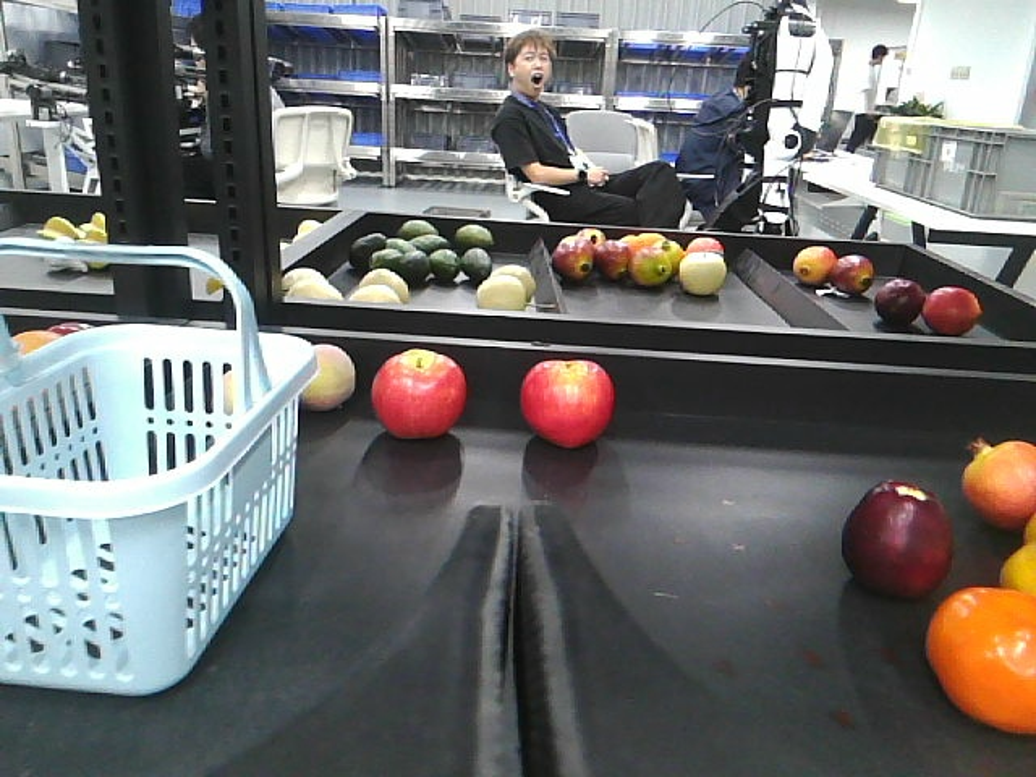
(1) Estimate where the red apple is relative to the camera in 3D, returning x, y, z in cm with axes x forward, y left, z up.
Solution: [79.8, 9.6, -2.6]
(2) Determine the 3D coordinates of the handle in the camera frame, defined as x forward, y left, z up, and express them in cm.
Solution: [53.0, 17.2, -1.6]
